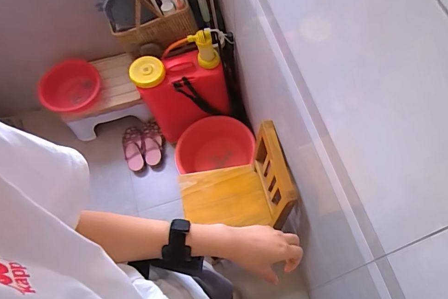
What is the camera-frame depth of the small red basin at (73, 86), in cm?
141.5
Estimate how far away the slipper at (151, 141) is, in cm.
155.8
